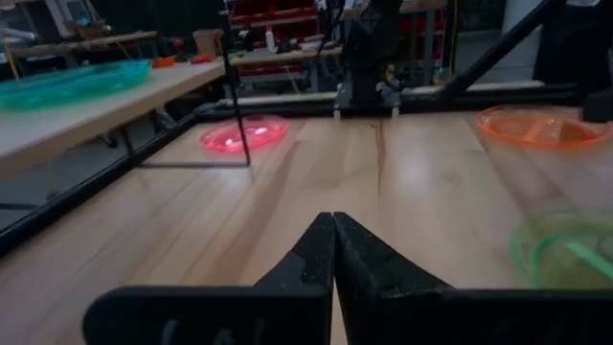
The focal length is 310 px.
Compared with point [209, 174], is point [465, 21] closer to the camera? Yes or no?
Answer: no
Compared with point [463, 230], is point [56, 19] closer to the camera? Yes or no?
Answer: no
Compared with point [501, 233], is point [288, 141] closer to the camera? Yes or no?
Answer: no
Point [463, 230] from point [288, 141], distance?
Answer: 316 mm
